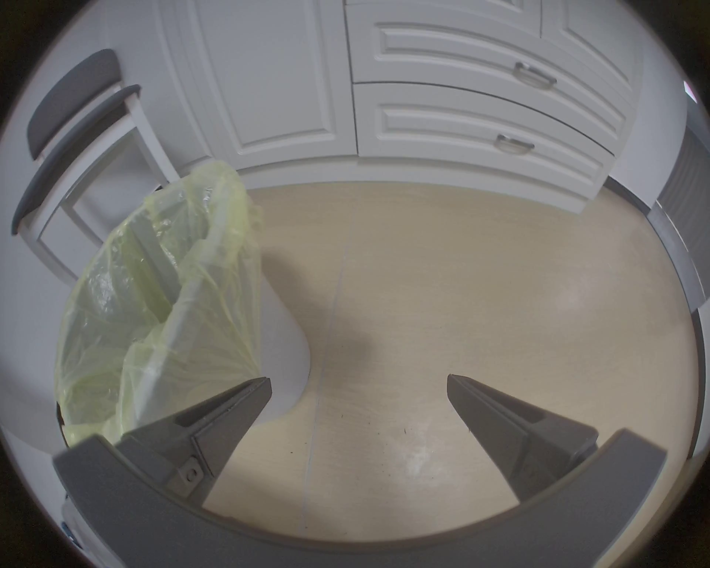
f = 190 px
[request] In three-dimensional space, how far apart are the spot at column 508, row 151 and the spot at column 521, row 348?
a) 46.9 cm b) 22.4 cm
[reply] a
[request] Who's farther from the camera here, the spot at column 390, row 397 or the spot at column 349, row 229?
a) the spot at column 349, row 229 b) the spot at column 390, row 397
[reply] a
[request] Which has the lower depth value, the spot at column 521, row 348 or the spot at column 508, row 151?
a) the spot at column 508, row 151 b) the spot at column 521, row 348
[reply] b
[request] Would the spot at column 298, row 416 be more than 9.4 cm from the camera in this shot?
a) Yes b) No
[reply] a
